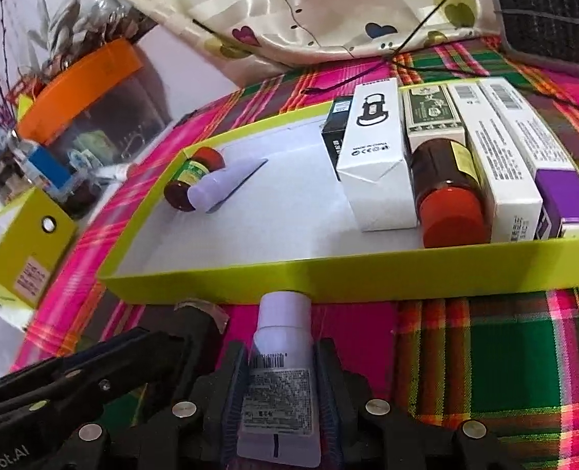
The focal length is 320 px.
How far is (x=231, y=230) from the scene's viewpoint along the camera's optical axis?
210 millimetres

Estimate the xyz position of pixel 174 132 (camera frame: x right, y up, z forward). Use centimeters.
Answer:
(-19.7, 18.2, 50.6)

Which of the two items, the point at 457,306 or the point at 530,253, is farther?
the point at 457,306

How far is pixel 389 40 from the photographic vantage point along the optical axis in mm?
344

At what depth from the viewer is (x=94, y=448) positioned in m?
0.05

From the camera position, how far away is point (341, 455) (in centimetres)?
6.2

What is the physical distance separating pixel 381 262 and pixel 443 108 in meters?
0.11

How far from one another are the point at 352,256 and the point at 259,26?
14.61 inches

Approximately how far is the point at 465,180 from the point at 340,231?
0.236 ft

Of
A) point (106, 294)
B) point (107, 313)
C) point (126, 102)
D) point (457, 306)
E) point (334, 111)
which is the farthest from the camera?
point (126, 102)

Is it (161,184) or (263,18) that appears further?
(263,18)

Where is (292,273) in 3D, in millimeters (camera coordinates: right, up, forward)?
(1, -16, 129)

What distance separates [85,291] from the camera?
25.8cm

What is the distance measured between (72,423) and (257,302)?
0.10 meters

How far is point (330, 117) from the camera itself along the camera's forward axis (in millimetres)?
184

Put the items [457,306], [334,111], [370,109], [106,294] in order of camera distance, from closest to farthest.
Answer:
[457,306] → [370,109] → [334,111] → [106,294]

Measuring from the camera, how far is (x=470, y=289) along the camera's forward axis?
0.358ft

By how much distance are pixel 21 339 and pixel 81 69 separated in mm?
404

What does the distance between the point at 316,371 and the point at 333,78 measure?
1.207ft

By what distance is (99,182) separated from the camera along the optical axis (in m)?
0.48

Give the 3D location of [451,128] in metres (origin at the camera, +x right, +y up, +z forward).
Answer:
(0.082, 0.057, 0.141)

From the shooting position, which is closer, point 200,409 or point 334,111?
point 200,409

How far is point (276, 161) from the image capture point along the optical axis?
0.822 ft
